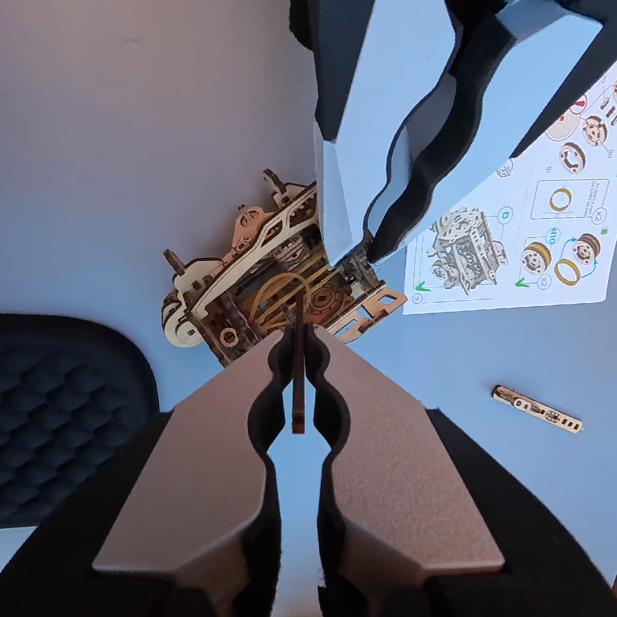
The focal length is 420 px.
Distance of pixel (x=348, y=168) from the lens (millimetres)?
141mm
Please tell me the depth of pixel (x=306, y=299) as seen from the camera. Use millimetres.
194mm
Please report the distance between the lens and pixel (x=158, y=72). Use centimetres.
22.3cm
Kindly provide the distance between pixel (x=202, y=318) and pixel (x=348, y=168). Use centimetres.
8.8cm
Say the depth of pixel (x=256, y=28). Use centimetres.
22.7cm
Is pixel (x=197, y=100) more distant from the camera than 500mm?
no
